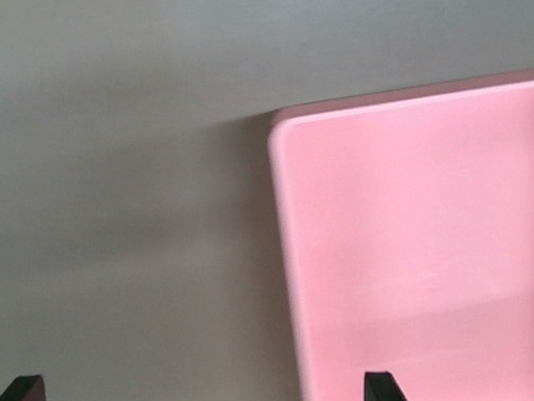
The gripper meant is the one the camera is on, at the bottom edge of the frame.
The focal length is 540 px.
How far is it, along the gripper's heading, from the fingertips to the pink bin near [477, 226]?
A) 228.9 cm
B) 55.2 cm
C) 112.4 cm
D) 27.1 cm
D)
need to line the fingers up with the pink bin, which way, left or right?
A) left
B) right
B)
